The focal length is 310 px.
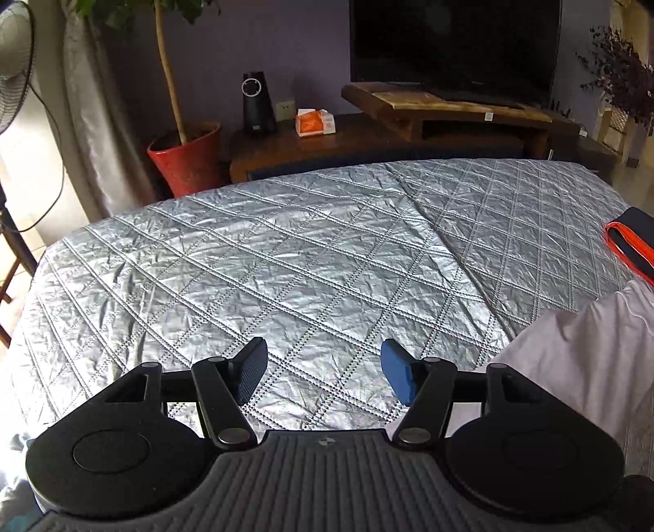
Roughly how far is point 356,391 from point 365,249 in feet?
0.586

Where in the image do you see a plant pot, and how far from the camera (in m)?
(186, 158), 0.801 m

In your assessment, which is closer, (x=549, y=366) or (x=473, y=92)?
(x=549, y=366)

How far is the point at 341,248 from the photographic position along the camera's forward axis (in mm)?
367

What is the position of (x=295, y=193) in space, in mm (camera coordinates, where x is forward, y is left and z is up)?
(459, 47, 128)

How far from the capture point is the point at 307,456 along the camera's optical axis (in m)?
0.055

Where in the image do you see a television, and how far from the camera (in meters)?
[454, 45], 0.832 meters

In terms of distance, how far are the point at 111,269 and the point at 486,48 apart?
138.8 cm

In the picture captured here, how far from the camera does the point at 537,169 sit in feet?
1.740

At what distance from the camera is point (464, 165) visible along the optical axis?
522 mm

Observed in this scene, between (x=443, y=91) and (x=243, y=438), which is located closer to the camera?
(x=243, y=438)

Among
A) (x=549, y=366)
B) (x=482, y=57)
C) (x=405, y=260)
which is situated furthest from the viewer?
(x=482, y=57)

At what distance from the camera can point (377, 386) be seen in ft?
0.794

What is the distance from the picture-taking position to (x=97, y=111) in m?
0.651

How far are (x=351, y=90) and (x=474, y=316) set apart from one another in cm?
111.2

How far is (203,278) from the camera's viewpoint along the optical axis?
0.340 metres

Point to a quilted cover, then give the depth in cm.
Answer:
(286,254), 36.4 cm

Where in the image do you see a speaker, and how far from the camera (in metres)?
(258, 102), 0.926 metres

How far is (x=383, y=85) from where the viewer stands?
41.21 inches

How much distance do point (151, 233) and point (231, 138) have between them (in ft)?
2.606

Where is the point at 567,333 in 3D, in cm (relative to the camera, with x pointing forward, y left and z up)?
(22.9, -23.7, -5.6)
